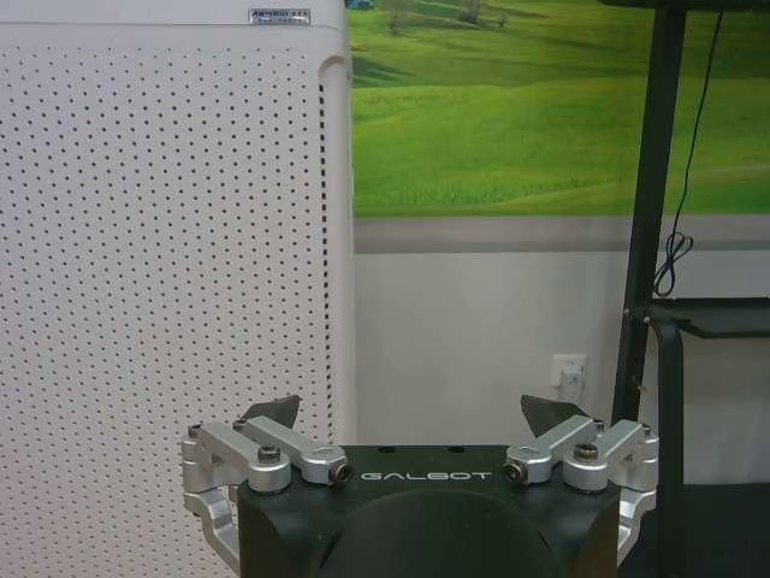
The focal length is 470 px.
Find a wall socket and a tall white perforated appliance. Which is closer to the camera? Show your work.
Wall socket: at (568, 367), depth ~ 117.7 cm
Tall white perforated appliance: at (175, 131), depth ~ 55.7 cm
Compare the depths: 55.7 < 117.7
Closer: tall white perforated appliance
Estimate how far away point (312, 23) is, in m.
0.535
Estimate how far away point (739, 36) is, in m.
1.022
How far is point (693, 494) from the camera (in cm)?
118.7
